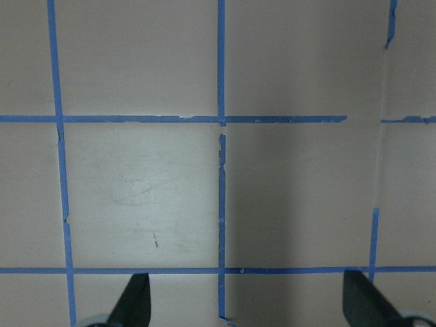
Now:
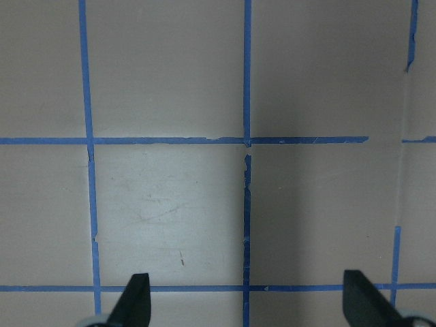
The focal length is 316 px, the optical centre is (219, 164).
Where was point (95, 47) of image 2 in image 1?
[63, 21]
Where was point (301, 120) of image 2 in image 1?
[277, 98]
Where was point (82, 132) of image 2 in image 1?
[51, 110]
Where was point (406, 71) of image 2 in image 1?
[385, 48]
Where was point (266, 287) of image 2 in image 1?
[242, 269]
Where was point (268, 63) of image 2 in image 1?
[243, 38]
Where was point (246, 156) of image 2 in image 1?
[221, 135]
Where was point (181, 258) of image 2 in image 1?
[155, 240]
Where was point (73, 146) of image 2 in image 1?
[43, 125]
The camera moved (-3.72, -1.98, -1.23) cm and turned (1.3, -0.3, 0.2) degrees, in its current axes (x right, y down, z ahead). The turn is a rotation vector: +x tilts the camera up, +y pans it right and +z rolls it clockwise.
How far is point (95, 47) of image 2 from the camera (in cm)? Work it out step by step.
In image 1: (63, 21)
Lens distortion: small
Corrected for the turn = (63, 21) rotated by (-1.3, 0.3, -0.2) degrees = (66, 30)
Shift in x = 66 - 95 = -29 px
Pixels from centre = 66 - 219 = -153 px
Depth = (focal length * move right - pixels from centre * move ahead) / shift = (316 * (-3.72) - (-153) * (-1.23)) / (-29) = (-1175.52 - 188.19) / (-29) = -1363.71 / (-29) = 47.0 cm
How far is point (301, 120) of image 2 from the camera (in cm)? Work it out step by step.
In image 1: (277, 98)
Lens distortion: small
Corrected for the turn = (277, 98) rotated by (-1.3, 0.3, -0.2) degrees = (278, 105)
Shift in x = 278 - 301 = -23 px
Pixels from centre = 278 - 219 = 59 px
Depth = (focal length * move right - pixels from centre * move ahead) / shift = (316 * (-3.72) - 59 * (-1.23)) / (-23) = (-1175.52 - (-72.57)) / (-23) = -1102.95 / (-23) = 48.0 cm
